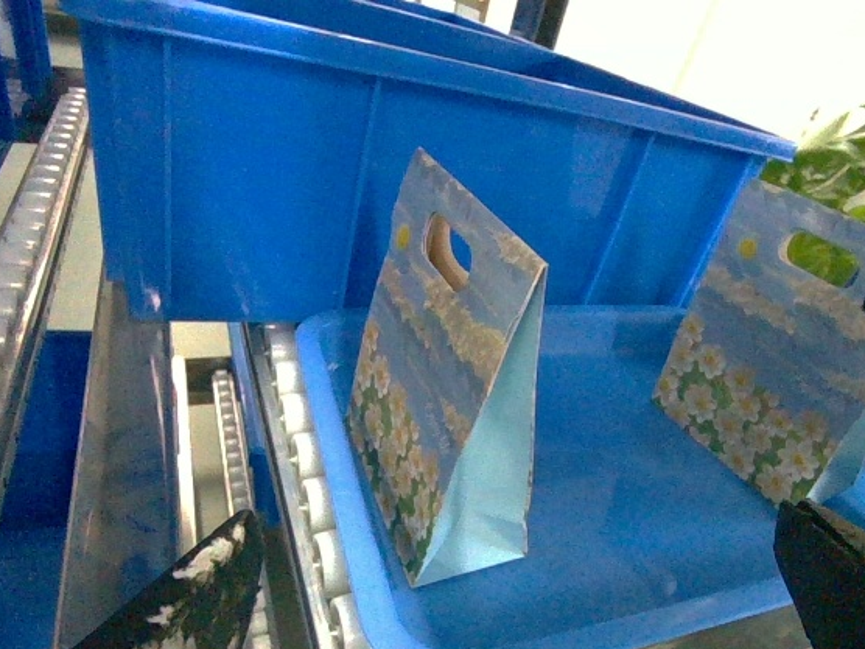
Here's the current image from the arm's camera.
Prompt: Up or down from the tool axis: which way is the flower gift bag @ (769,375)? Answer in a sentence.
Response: It's down in the gripper's frame.

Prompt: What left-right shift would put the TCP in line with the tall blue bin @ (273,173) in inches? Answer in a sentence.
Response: I'd say 4.6 inches left.

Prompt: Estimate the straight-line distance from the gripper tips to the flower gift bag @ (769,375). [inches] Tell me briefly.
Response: approx 12.1 inches

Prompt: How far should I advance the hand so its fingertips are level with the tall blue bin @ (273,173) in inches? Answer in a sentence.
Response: It's 11.0 inches.

